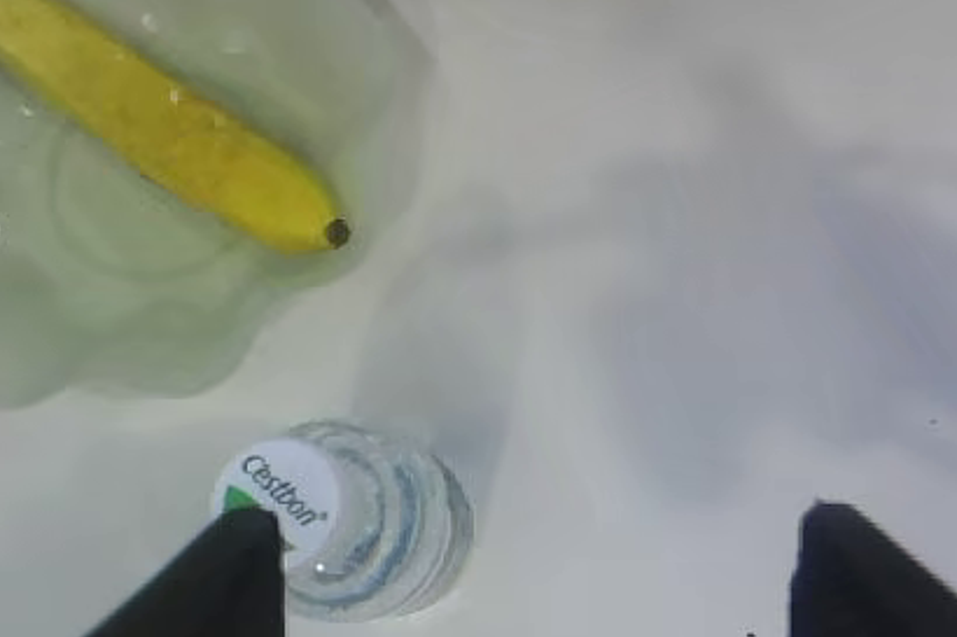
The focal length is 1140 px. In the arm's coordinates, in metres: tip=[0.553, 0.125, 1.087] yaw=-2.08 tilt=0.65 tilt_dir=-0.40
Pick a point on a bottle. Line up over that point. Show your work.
Bottle: pixel (376, 516)
Going straight down, the gripper lands at: (587, 612)
Error right in the image ~ -0.051 m
Error up in the image ~ 0.021 m
Image right, in the arm's axes = (cos(yaw), sin(yaw)) = (cos(-2.08), sin(-2.08)) = (-0.487, -0.873)
Image up, in the arm's axes = (-sin(yaw), cos(yaw)) = (0.873, -0.487)
Move = error right * image right + error up * image up = -0.051 * (-0.487, -0.873) + 0.021 * (0.873, -0.487) = (0.043, 0.034) m
Target = tip + move = (0.553, 0.125) + (0.043, 0.034) = (0.596, 0.159) m
Distance to move = sqrt(0.043**2 + 0.034**2) = 0.055 m
Lined up before the move (within 0.02 m)? 0.055 >= 0.02, so no
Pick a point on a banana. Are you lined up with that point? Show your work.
Banana: pixel (220, 166)
Going straight down, the gripper lands at: (587, 612)
Error right in the image ~ -0.133 m
Error up in the image ~ 0.157 m
Image right, in the arm's axes = (cos(yaw), sin(yaw)) = (cos(-2.08), sin(-2.08)) = (-0.487, -0.873)
Image up, in the arm's axes = (-sin(yaw), cos(yaw)) = (0.873, -0.487)
Move = error right * image right + error up * image up = -0.133 * (-0.487, -0.873) + 0.157 * (0.873, -0.487) = (0.202, 0.040) m
Target = tip + move = (0.553, 0.125) + (0.202, 0.040) = (0.755, 0.165) m
Distance to move = sqrt(0.202**2 + 0.040**2) = 0.206 m
Lined up (within 0.02 m)? 0.206 >= 0.02, so no
